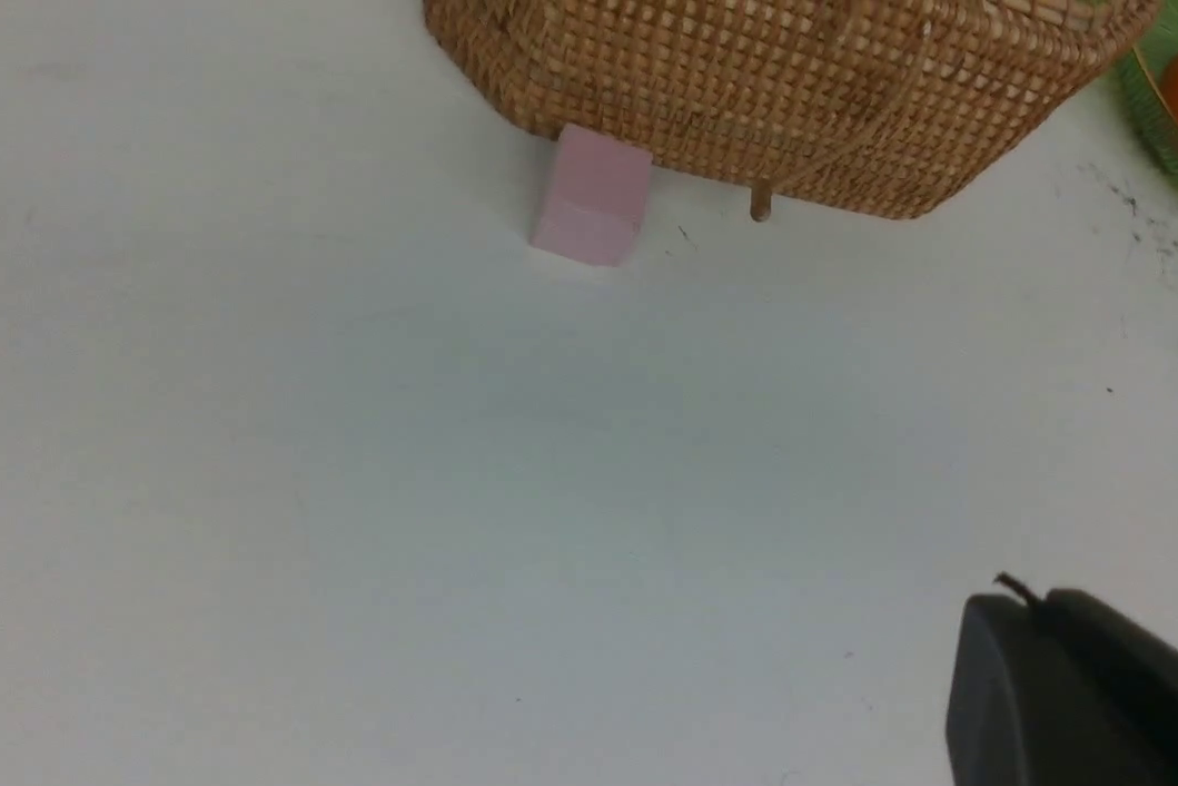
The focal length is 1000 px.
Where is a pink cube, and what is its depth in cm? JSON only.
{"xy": [592, 213], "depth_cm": 36.7}
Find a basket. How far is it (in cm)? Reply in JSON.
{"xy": [844, 104], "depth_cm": 37.2}
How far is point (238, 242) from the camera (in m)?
0.359
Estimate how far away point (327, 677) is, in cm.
31.7
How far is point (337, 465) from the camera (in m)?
0.343
